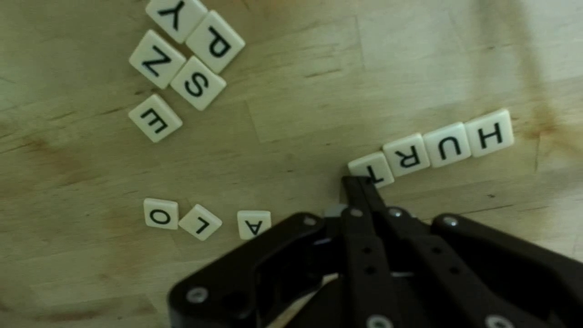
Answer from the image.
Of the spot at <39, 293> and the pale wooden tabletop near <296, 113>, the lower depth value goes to the pale wooden tabletop near <296, 113>.
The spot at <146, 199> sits 18.8 centimeters from the camera.
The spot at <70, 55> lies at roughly 15.1 centimeters from the camera.
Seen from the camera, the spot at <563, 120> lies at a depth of 15.2 centimeters.
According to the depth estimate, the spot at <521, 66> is 14.1 centimeters from the camera.
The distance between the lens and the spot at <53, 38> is 14.8 centimeters.
